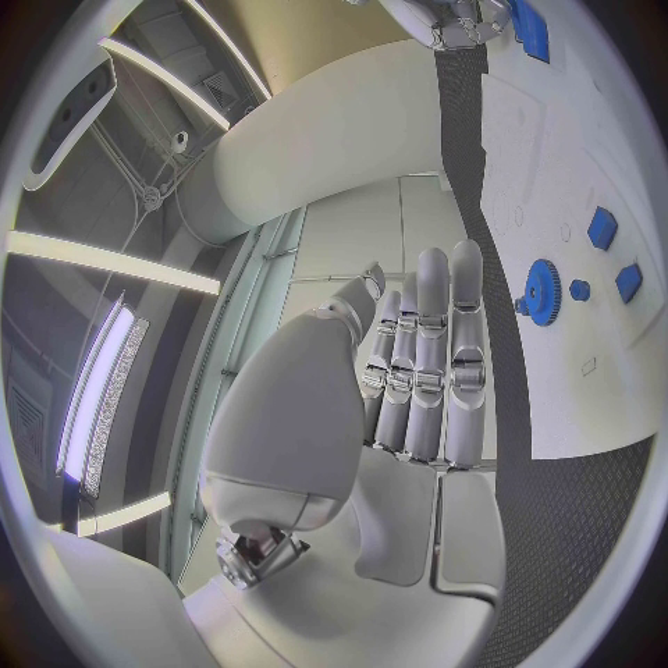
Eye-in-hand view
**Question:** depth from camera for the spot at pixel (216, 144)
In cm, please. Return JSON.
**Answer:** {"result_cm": 107.6}

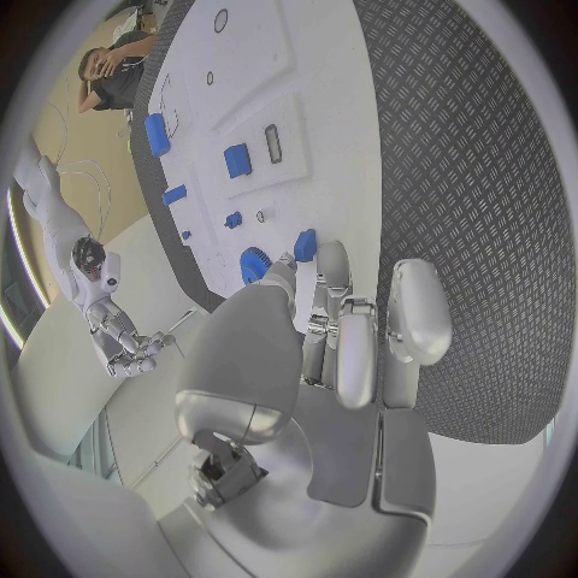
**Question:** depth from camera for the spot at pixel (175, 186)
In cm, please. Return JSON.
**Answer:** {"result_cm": 21.5}

